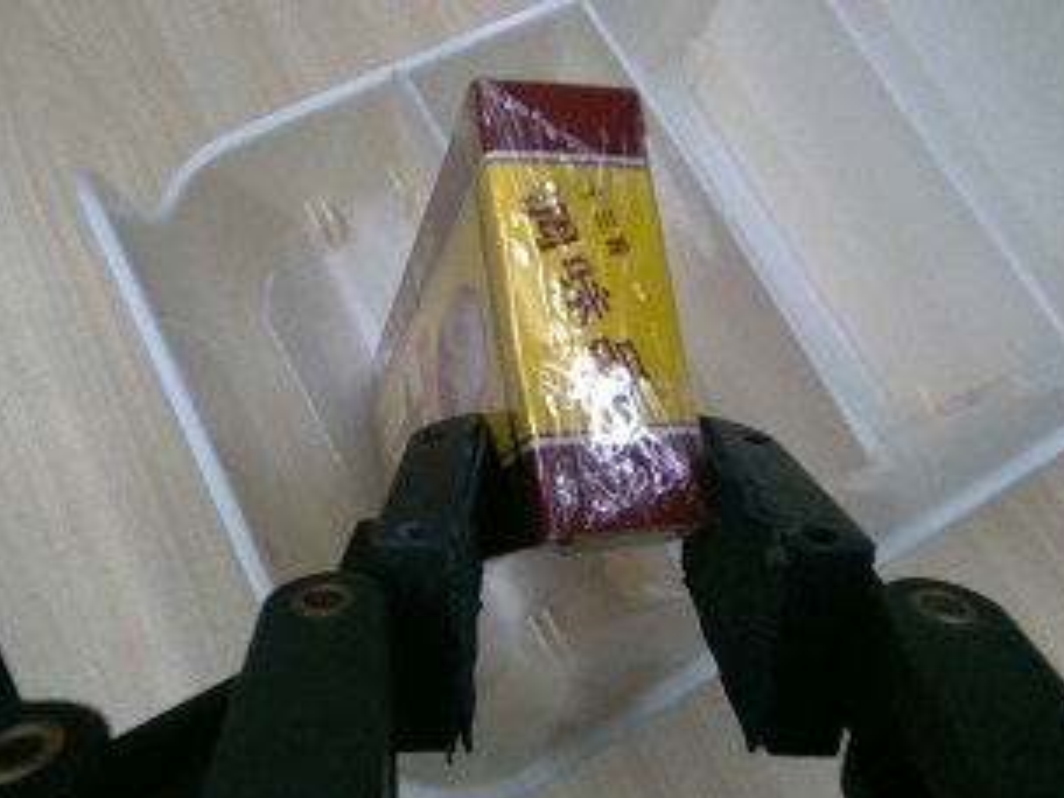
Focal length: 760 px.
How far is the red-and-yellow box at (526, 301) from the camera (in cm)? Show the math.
True span ≈ 5.4 cm
Endpoints: (507, 83), (548, 539)
Apparent span = √((548 − 507)² + (539 − 83)²) = 458 px
Depth = focal length × true span ÷ apparent span = 760 × 5.4 ÷ 458 = 9.0 cm
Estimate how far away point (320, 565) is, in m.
0.201
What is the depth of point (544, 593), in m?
0.205
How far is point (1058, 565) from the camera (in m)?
0.221
